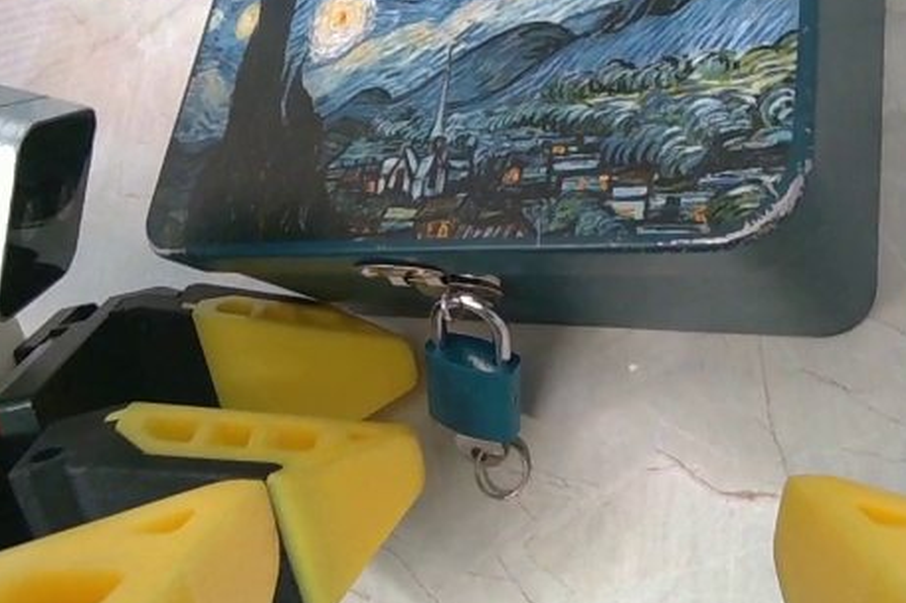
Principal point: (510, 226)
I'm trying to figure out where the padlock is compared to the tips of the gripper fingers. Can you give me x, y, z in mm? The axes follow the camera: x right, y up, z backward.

(-10, 0, -94)

